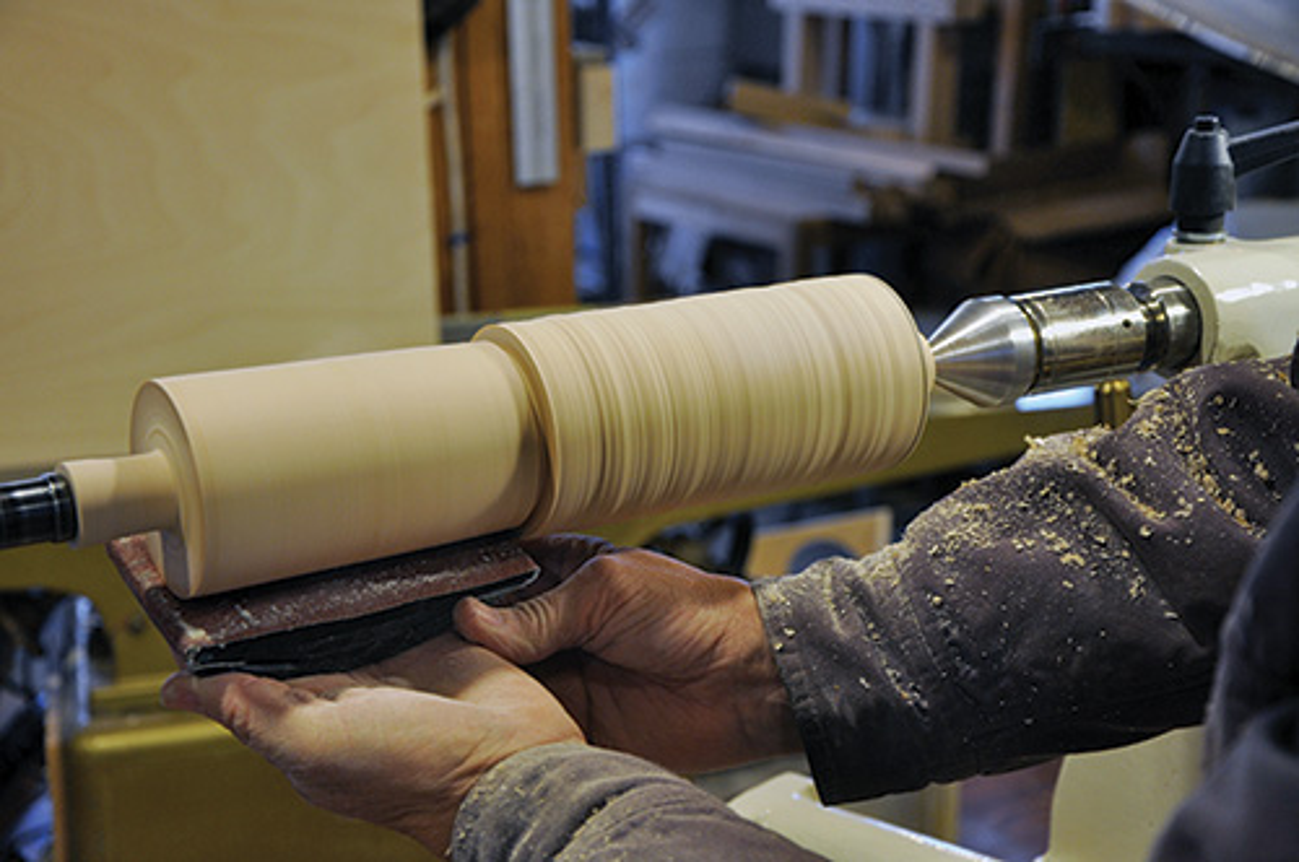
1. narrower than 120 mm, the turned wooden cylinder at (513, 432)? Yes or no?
Yes
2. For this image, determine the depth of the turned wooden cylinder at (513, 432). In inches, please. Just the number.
37.8
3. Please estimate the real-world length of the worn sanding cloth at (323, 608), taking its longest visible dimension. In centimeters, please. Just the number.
17.4
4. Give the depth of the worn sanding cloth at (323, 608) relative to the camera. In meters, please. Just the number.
0.947
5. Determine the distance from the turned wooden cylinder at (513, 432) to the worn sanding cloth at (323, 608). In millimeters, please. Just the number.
117
